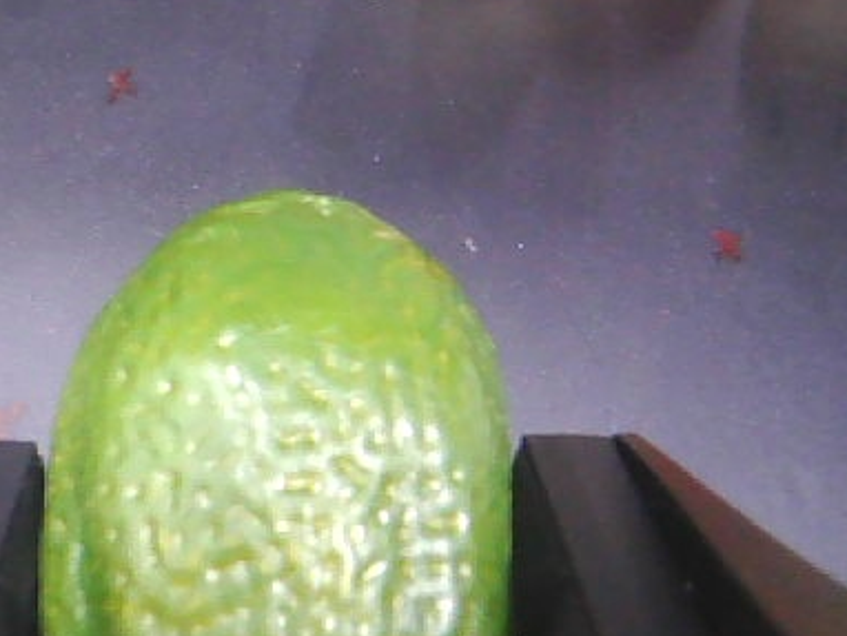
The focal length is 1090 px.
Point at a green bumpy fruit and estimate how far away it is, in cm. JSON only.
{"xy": [276, 513], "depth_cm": 9.4}
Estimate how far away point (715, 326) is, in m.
0.42
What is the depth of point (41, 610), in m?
0.10
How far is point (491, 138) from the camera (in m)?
0.43
